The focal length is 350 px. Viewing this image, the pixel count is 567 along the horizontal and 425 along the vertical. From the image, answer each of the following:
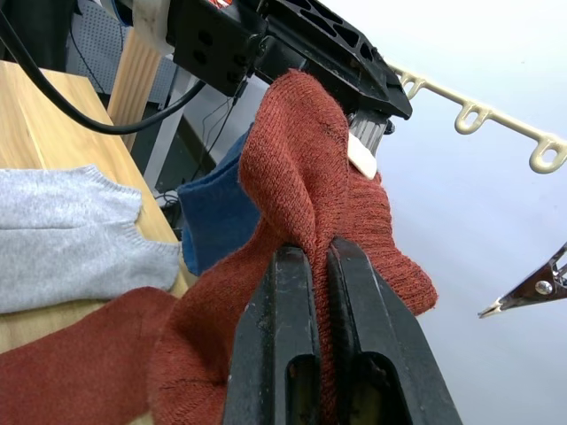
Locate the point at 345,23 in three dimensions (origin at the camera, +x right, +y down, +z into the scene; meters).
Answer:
(0.027, -0.084, 0.152)

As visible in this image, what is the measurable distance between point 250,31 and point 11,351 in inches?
9.25

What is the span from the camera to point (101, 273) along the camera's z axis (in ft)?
0.920

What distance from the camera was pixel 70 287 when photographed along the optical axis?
26.0 cm

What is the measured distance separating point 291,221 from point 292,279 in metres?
0.021

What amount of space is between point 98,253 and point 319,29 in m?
0.254

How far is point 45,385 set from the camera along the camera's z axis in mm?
207

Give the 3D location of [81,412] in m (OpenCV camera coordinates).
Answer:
(-0.123, 0.122, 0.207)

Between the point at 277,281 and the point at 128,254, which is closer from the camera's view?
the point at 277,281

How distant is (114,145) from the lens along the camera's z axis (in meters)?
0.435

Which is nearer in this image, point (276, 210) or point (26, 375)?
point (276, 210)

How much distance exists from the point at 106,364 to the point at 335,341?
22.5cm

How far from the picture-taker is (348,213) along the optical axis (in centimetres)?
11.3

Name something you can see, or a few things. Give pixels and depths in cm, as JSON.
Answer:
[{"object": "rust red sock", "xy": [310, 168], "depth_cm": 10.7}]

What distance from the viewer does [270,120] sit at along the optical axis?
0.103 meters

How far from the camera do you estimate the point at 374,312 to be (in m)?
0.067

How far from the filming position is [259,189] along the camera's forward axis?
9.5 cm

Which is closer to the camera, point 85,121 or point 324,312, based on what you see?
point 324,312
